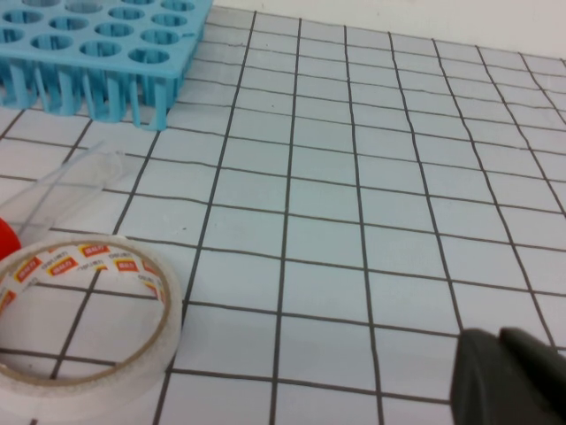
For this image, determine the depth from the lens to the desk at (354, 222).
35.1 cm.
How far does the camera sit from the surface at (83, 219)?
32.0 cm.
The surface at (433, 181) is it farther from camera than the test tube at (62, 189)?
Yes.
